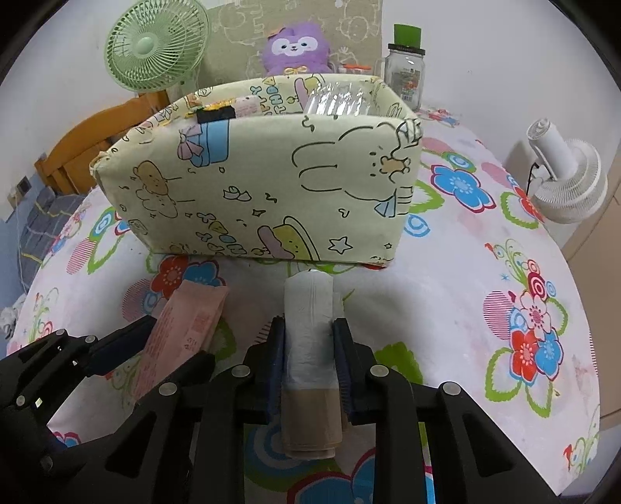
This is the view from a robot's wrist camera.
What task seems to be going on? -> The gripper seems to be picking up or placing a white and beige roll on the table.
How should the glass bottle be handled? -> Grip it gently around the body and keep it upright, since glass can break.
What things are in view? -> Fabric-covered box, two fans, purple plush toy, green-capped bottle, pink packet, white and beige roll, wooden chair, floral tablecloth, black gripper.
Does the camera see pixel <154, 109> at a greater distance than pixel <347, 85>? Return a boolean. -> True
